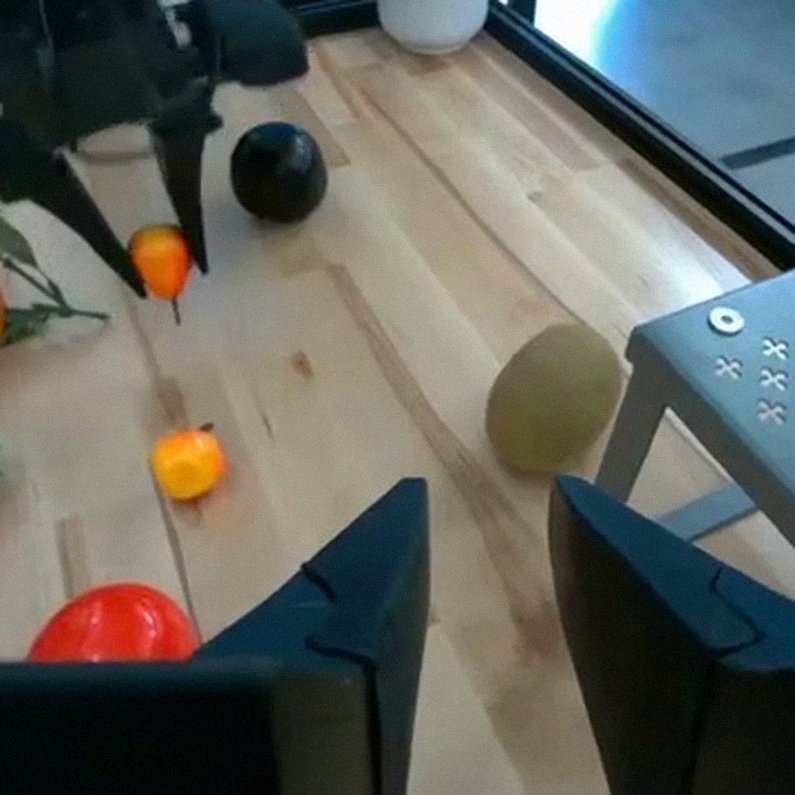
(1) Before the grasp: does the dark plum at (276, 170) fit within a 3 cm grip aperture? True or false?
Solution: false
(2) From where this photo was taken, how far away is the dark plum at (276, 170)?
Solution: About 42.0 cm.
